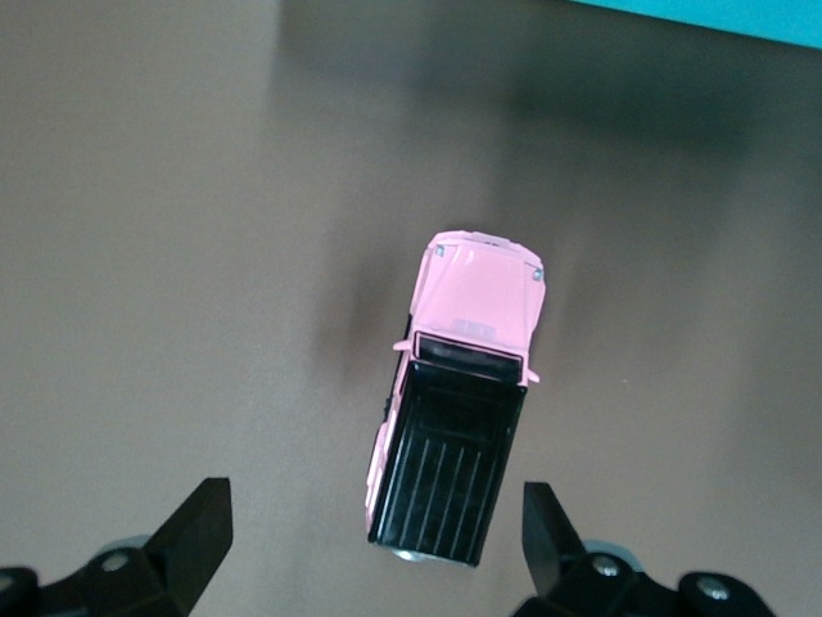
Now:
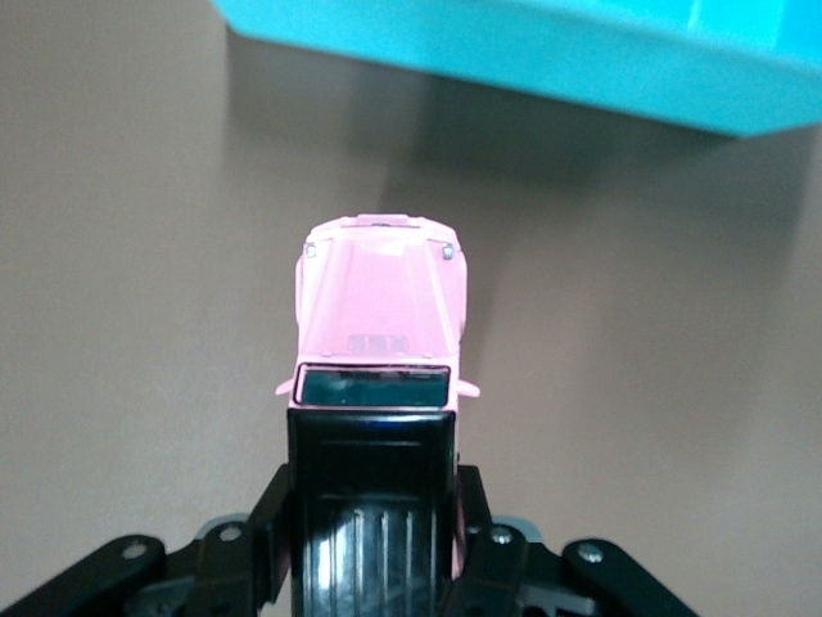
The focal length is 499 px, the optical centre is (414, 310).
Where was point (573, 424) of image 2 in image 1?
[684, 452]
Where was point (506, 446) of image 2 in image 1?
[594, 470]
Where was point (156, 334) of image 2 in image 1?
[187, 299]
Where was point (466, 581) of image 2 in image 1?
on the gripper
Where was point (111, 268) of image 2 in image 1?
[143, 220]
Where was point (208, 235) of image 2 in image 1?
[251, 187]
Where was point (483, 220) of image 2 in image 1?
[585, 183]
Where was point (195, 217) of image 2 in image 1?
[238, 165]
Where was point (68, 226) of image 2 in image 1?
[101, 171]
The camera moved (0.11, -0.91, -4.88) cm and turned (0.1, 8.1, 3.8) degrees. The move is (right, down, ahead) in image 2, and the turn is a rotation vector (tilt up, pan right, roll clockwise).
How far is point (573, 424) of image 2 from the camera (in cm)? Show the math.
Same point in image 1: (684, 452)
Lens distortion: small
Without the rotation = (684, 452) rotated by (-0.1, -8.1, -3.8) degrees = (607, 429)
Disparity in x = 607 - 573 = 34 px
Pixels from centre = 607 - 414 = 193 px
Depth = (focal length * move right - pixels from centre * move ahead) / disparity = (499 * 0.11 - 193 * (-4.88)) / 34 = (54.89 - (-941.84)) / 34 = 996.73 / 34 = 29.3 cm
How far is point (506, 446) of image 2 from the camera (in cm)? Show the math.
Same point in image 1: (594, 470)
Lens distortion: small
Without the rotation = (594, 470) rotated by (-0.1, -8.1, -3.8) degrees = (527, 455)
Disparity in x = 527 - 506 = 21 px
Pixels from centre = 527 - 414 = 113 px
Depth = (focal length * move right - pixels from centre * move ahead) / disparity = (499 * 0.11 - 113 * (-4.88)) / 21 = (54.89 - (-551.44)) / 21 = 606.33 / 21 = 28.9 cm
